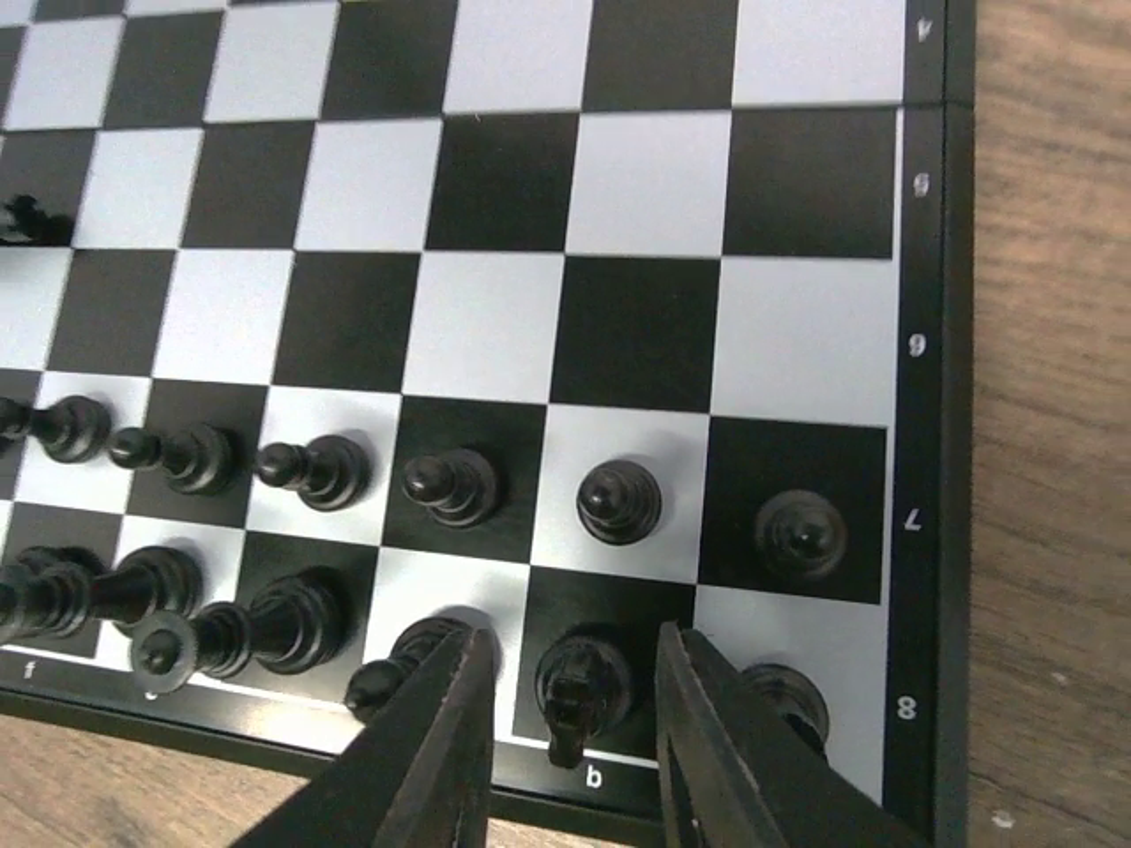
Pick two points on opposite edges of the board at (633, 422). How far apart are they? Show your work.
Physical span ≈ 17.9 cm
Opposite edges: (115, 422), (967, 422)
Span in the image = 967 - 115 = 852 px
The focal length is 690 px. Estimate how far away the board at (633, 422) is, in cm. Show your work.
Depth = focal length · physical span / span in the image = 690 · 17.9 / 852 = 14.5 cm
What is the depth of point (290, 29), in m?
0.167
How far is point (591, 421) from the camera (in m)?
0.135
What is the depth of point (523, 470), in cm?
13.6
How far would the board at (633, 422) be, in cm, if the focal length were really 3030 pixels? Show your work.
Depth = focal length · physical span / span in the image = 3030 · 17.9 / 852 = 63.7 cm
